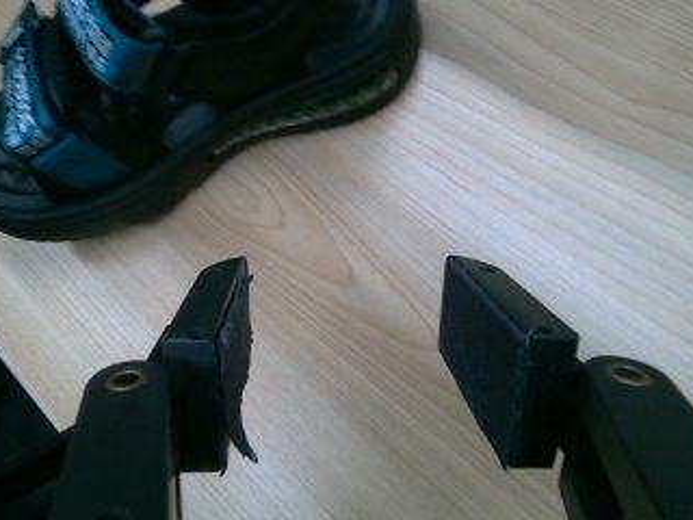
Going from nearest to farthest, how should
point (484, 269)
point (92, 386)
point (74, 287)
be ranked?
point (92, 386)
point (484, 269)
point (74, 287)

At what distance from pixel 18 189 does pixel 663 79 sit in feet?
0.818

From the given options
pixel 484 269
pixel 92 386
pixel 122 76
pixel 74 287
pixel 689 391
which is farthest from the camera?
pixel 74 287

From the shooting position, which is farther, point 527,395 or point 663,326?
point 663,326

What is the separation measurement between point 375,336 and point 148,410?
0.390ft

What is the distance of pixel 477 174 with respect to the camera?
18.7cm

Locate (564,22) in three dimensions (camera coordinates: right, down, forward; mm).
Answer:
(90, -98, 202)

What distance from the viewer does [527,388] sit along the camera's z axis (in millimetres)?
75

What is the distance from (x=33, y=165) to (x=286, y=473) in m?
0.135

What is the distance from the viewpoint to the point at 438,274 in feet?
0.582

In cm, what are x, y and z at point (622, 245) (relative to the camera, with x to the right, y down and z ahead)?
(9.7, -0.5, 17.4)

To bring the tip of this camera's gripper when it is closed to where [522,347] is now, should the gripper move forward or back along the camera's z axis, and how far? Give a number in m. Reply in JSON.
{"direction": "back", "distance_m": 0.039}

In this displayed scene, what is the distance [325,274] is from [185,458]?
0.369ft

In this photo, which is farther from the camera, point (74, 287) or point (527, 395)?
point (74, 287)

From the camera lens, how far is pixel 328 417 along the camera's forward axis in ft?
0.546

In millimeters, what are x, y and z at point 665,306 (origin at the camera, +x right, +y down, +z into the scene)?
(107, 16, 167)

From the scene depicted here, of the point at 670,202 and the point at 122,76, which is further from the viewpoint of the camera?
the point at 670,202

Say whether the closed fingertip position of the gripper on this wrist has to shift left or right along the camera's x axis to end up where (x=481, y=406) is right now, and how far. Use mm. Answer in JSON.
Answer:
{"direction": "right", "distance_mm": 25}

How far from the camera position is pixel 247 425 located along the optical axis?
168mm

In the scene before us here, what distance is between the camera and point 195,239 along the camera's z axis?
19.1 centimetres

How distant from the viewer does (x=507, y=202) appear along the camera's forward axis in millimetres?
182

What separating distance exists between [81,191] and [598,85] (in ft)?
0.665

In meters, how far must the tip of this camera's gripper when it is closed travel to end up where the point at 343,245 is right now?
0.072

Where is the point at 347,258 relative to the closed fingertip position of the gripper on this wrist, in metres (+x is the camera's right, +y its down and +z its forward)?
(0.001, -0.007, 0.069)

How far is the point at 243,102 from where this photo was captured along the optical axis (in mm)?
173

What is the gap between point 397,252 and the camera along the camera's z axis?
0.181 metres
